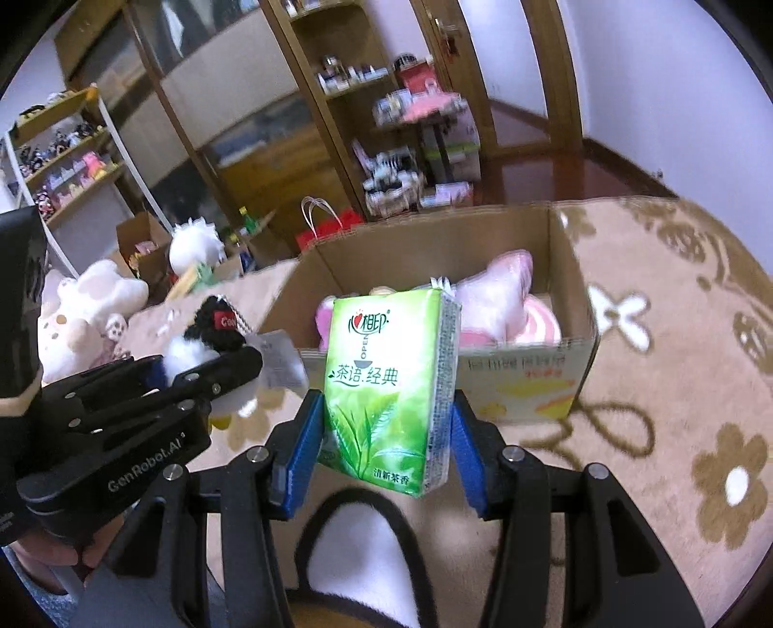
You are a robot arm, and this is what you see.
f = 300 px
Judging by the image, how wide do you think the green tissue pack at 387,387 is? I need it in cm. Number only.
4.9
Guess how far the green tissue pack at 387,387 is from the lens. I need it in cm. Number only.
10.0
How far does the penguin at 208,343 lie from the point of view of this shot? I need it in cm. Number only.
14.2
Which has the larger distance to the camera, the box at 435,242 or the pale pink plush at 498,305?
box
